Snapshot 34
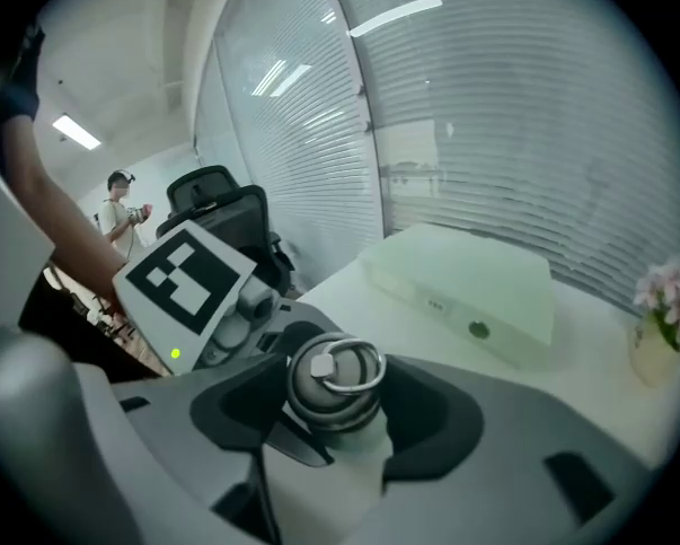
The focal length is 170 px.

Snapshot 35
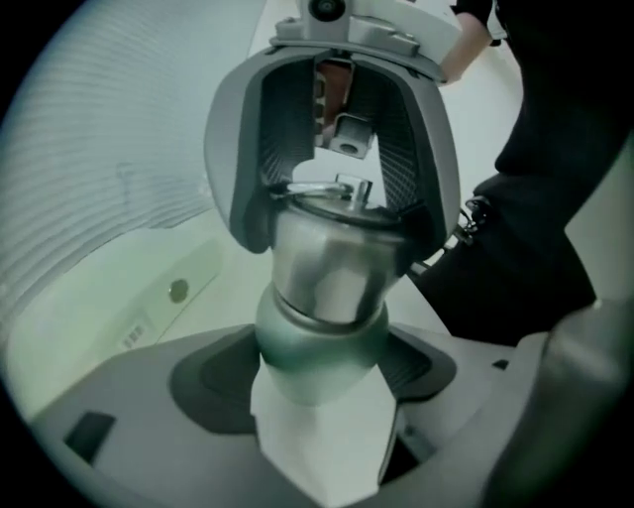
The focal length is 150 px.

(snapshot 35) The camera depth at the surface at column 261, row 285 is 19.3 cm.
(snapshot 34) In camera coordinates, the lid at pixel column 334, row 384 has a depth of 7.7 cm.
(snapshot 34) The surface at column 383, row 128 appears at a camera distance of 36.2 cm.
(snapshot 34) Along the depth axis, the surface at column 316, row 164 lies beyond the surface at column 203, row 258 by 51.1 cm.
